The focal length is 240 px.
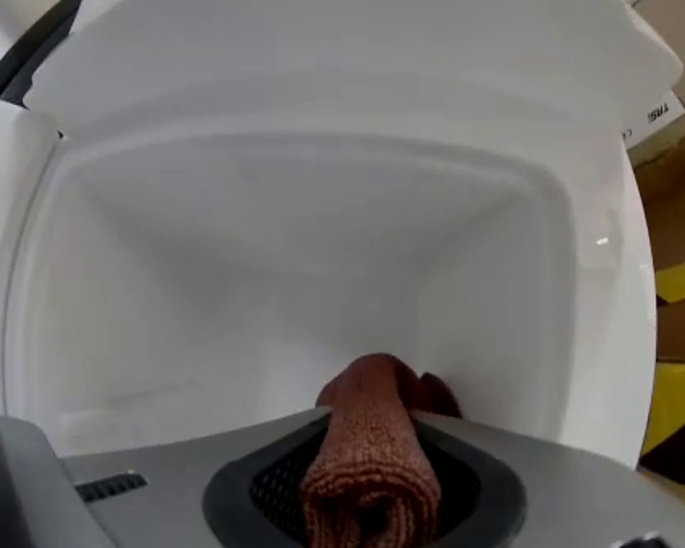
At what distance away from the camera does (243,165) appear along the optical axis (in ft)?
0.298

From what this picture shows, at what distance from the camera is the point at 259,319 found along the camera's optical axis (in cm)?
22.5

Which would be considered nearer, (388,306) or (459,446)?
(459,446)

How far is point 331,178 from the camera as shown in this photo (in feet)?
0.313

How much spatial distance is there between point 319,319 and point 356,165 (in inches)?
6.24

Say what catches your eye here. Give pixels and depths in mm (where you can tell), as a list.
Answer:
- water dispenser cabinet (256, 270)
- red-brown cloth (370, 464): 54 mm

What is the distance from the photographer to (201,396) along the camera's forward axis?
0.210 metres

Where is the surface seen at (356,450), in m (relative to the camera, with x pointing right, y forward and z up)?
(0.003, 0.060, -0.050)

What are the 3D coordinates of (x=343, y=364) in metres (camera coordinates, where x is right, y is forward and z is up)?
(0.000, 0.212, -0.081)

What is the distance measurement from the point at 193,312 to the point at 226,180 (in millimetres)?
156

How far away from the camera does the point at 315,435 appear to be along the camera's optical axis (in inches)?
2.98

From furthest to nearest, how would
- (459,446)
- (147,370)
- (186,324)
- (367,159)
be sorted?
(186,324), (147,370), (367,159), (459,446)

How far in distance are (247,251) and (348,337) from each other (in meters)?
0.111

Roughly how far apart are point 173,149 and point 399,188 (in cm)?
9.3

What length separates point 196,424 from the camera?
20.3 centimetres

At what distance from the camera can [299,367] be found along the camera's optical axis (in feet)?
0.705

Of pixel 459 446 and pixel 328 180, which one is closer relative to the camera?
pixel 459 446

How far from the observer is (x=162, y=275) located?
0.564 ft
